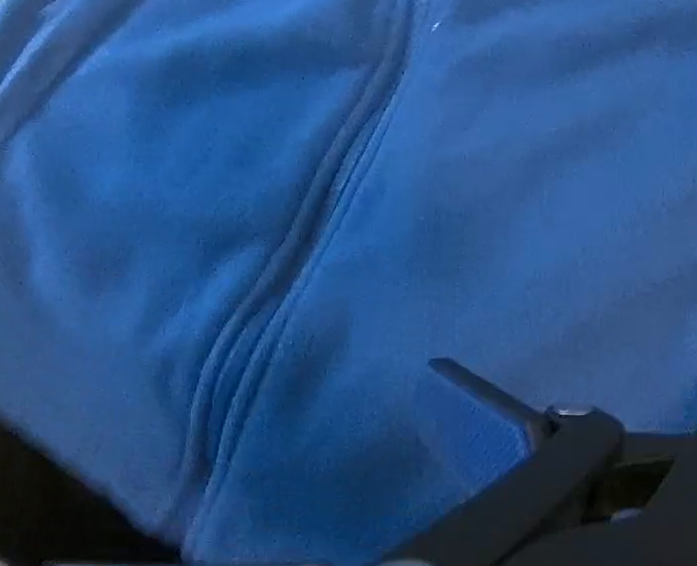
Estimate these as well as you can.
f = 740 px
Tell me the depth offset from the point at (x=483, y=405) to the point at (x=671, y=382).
0.127 m.
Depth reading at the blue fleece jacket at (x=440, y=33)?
0.304 m.
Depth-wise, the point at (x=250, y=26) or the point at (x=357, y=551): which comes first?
The point at (x=357, y=551).
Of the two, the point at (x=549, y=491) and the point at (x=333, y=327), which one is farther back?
The point at (x=333, y=327).
